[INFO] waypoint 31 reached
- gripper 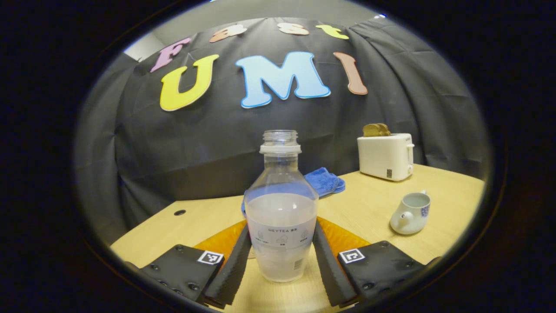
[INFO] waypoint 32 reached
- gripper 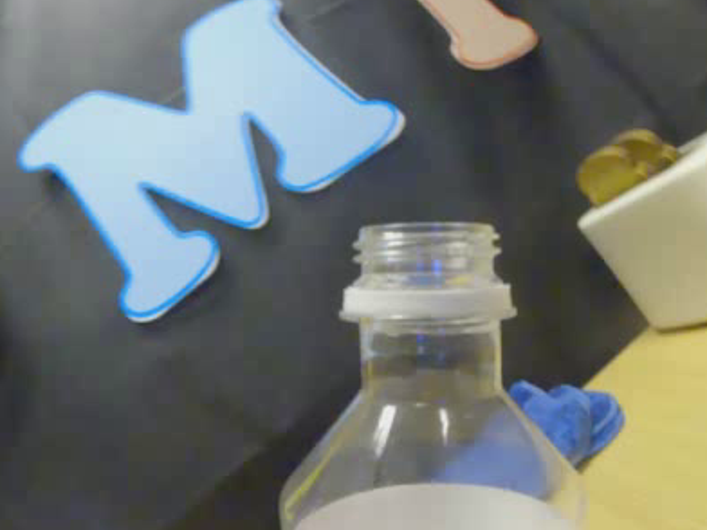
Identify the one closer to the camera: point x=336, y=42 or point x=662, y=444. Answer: point x=662, y=444
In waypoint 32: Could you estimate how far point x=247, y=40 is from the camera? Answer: 27.0 inches
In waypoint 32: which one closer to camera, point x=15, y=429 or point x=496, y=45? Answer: point x=15, y=429
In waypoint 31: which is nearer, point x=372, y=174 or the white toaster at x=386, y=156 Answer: the white toaster at x=386, y=156
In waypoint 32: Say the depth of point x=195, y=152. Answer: 25.3 inches
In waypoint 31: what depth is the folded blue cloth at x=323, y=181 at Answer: 19.0 inches
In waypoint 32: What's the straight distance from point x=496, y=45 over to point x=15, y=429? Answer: 31.6 inches
